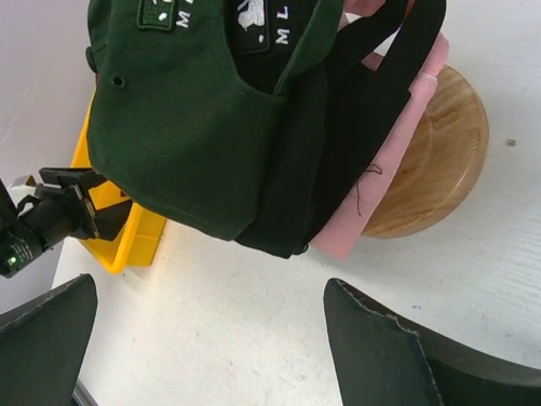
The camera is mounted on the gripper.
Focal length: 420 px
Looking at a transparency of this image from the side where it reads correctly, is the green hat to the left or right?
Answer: left
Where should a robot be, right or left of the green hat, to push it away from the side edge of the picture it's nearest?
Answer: left
